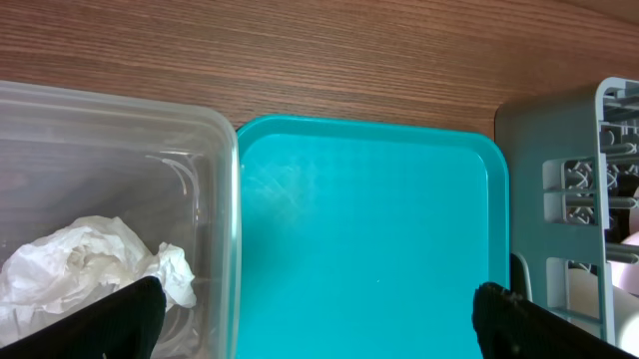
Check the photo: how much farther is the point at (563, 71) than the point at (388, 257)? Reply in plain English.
Along the optical axis, the point at (563, 71) is offset behind the point at (388, 257) by 10.1 centimeters.
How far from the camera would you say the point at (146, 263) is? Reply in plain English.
The range from the camera to the point at (146, 263) is 19.3 centimeters.
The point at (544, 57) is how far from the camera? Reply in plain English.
Looking through the camera, the point at (544, 57) is about 41.0 centimeters away.
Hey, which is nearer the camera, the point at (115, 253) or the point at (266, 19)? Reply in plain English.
The point at (115, 253) and the point at (266, 19) differ in depth, and the closer of them is the point at (115, 253).
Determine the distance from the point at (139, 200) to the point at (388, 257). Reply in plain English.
The distance from the point at (139, 200) to the point at (388, 257) is 22.8 centimeters.
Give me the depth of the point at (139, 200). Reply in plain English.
The photo places the point at (139, 200) at a depth of 25.2 centimeters.
